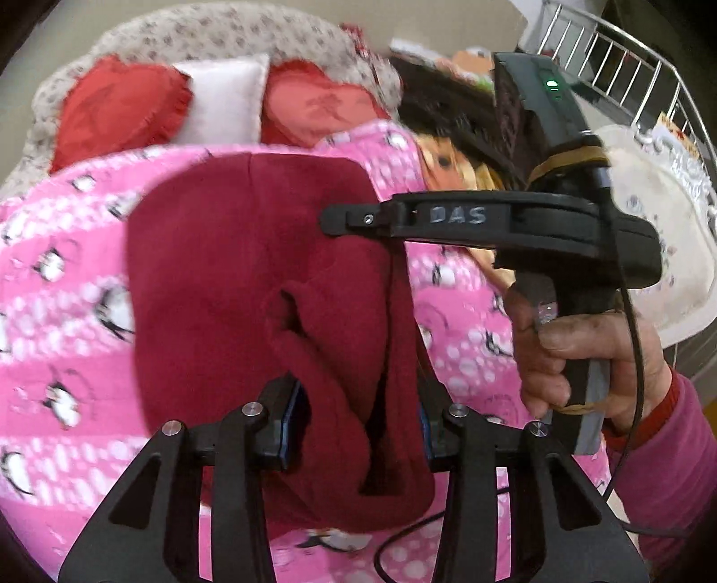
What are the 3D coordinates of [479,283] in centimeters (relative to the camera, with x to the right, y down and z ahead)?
(18.7, -1.5, 38.6)

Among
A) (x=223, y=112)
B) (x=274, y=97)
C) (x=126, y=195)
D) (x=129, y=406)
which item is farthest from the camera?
(x=274, y=97)

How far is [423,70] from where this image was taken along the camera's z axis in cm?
86.9

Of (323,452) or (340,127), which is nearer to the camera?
(323,452)

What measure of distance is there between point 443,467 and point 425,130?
47.79 inches

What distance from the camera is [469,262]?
400 millimetres

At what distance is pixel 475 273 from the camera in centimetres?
39.1

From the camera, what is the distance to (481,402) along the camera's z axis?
0.816 ft

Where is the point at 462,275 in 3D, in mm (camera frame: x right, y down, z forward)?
(153, -26, 371)

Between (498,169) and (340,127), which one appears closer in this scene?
(340,127)

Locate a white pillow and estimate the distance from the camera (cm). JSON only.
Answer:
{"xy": [224, 103], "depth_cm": 49.0}

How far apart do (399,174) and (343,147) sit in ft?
0.418

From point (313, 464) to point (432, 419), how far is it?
0.040 metres

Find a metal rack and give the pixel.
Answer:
[628,58]

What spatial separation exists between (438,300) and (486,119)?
886mm

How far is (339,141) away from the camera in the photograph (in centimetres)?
48.2

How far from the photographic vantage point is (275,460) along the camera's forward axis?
0.208ft

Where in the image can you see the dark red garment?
(233, 251)

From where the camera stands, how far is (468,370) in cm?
27.2

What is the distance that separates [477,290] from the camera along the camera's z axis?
377mm
